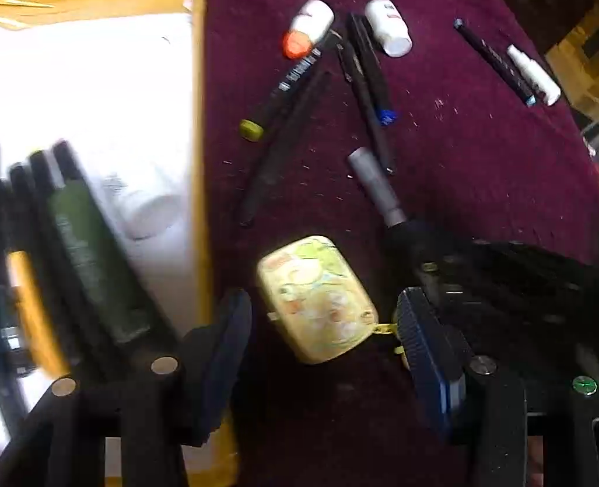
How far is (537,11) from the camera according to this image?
81.56 inches

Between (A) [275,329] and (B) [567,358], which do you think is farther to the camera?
(A) [275,329]

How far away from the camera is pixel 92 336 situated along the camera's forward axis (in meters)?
0.133

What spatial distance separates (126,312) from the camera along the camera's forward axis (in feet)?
0.446

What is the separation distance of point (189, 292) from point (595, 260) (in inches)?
15.07

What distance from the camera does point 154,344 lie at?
0.135 metres

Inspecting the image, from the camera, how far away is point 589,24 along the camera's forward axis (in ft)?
4.415

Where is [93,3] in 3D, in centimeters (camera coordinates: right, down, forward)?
(-16.8, -18.1, 20.2)

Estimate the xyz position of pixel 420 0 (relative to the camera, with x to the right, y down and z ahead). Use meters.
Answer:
(0.161, -0.325, 0.386)

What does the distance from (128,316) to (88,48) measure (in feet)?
0.678

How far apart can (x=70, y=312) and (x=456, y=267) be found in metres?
0.188

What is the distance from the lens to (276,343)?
18.5 centimetres

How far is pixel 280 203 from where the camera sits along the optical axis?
0.218 m

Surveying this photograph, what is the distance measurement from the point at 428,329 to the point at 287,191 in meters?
0.148

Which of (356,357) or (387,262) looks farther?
(387,262)

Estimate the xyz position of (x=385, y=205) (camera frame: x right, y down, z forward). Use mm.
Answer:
(54, -24, 222)

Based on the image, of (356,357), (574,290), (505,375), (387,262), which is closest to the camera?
(505,375)

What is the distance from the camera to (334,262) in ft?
0.627

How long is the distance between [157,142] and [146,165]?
54mm

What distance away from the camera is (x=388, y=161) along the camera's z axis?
245mm

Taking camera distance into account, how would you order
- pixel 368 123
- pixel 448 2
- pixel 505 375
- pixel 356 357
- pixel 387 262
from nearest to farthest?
pixel 505 375
pixel 356 357
pixel 387 262
pixel 368 123
pixel 448 2

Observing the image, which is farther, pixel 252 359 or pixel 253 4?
pixel 253 4

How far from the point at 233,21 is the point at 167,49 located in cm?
7.8
